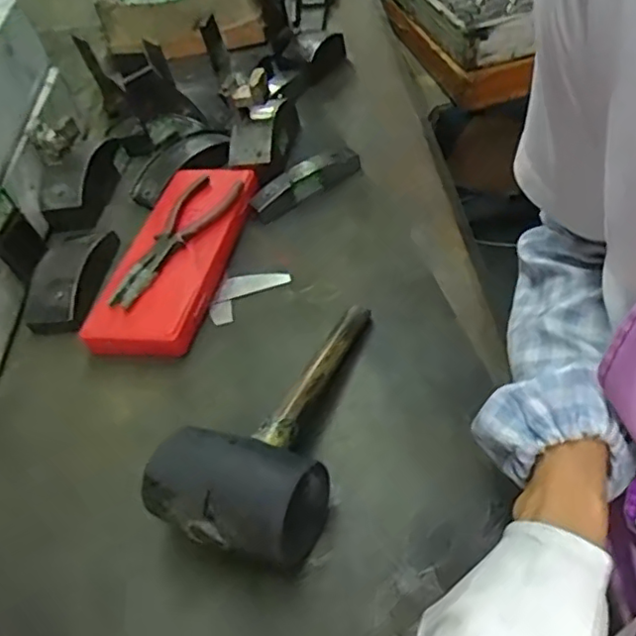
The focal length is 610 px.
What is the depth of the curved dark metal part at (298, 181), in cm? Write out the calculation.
Opposite edges: (252, 210), (355, 152)
Real span parallel to the image plane ≈ 13.5 cm
Apparent span = √((355 − 252)² + (210 − 152)²) = 118 px
Distance = focal length × real span / apparent span = 610 × 13.5 / 118 = 69.8 cm
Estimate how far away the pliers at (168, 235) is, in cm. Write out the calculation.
Opposite edges: (110, 307), (238, 180)
Real span parallel to the image plane ≈ 18.3 cm
Apparent span = √((238 − 110)² + (307 − 180)²) = 180 px
Distance = focal length × real span / apparent span = 610 × 18.3 / 180 = 62.0 cm
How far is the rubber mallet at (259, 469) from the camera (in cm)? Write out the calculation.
Opposite edges: (355, 305), (298, 566)
Real span parallel to the image plane ≈ 20.4 cm
Apparent span = √((355 − 298)² + (566 − 305)²) = 267 px
Distance = focal length × real span / apparent span = 610 × 20.4 / 267 = 46.6 cm
